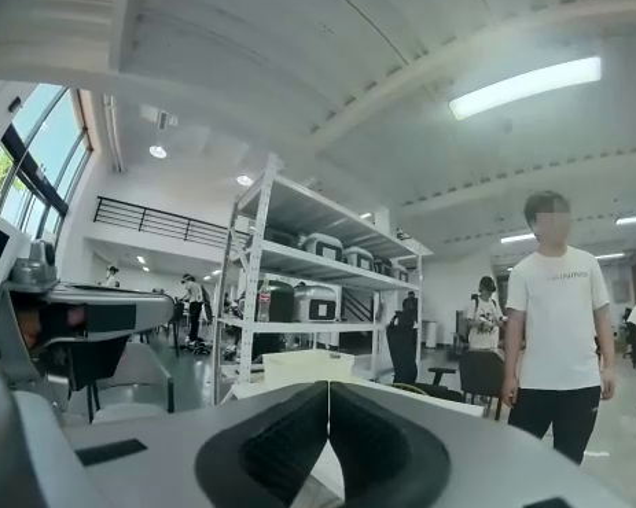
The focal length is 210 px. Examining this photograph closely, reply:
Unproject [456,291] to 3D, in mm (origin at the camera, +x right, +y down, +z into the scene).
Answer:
(3547, 898, 4598)

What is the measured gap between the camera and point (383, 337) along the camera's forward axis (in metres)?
2.414

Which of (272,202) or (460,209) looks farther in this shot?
(460,209)

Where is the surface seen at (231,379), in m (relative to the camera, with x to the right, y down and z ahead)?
(-0.526, 0.728, 1.053)

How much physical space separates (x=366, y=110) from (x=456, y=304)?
4.973m

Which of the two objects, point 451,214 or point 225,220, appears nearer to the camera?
point 451,214

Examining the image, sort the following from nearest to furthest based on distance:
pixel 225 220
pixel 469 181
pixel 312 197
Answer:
pixel 312 197 < pixel 469 181 < pixel 225 220

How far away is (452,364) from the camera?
343.0 cm

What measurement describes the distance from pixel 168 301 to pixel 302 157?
7.457 feet

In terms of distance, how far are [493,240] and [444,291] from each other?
182.1 cm

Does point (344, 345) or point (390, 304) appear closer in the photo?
point (390, 304)

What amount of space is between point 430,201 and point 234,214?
2729mm

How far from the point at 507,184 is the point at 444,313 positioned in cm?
373.5

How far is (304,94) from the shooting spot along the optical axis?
1.617 m

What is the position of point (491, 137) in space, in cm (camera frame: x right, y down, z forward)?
(174.6, -126.7, 163.8)

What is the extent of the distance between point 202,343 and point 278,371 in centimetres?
334.6

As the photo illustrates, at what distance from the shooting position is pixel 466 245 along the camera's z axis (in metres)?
4.093

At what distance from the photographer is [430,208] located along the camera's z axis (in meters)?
2.871

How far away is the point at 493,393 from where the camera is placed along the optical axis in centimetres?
113.1

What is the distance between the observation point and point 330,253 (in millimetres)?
1526

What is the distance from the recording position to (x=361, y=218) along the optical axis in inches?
65.14

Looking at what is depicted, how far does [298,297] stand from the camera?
1.400 meters

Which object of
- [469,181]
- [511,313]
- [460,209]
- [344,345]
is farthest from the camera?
[344,345]
